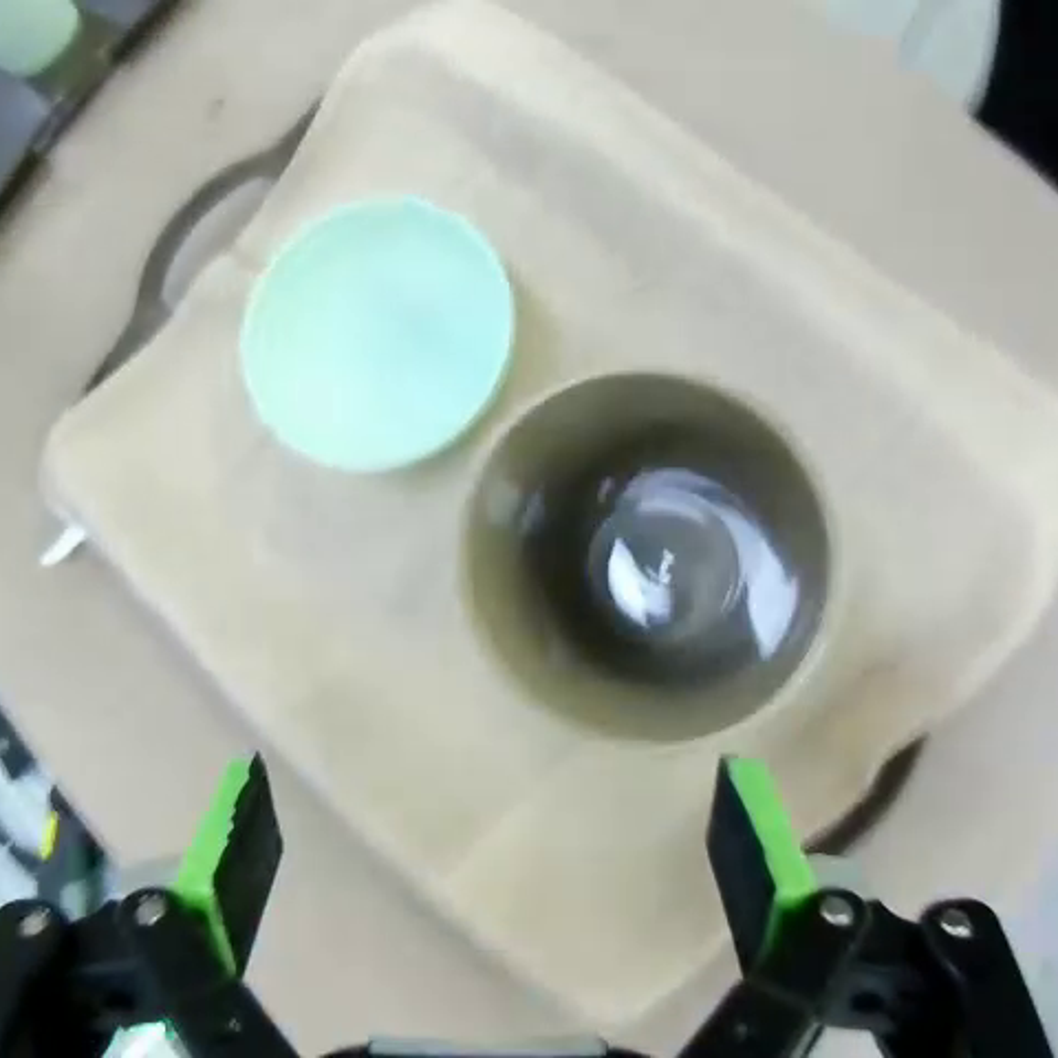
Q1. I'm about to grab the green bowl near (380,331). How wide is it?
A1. 11.2 cm

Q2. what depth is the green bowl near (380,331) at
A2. 30.6 cm

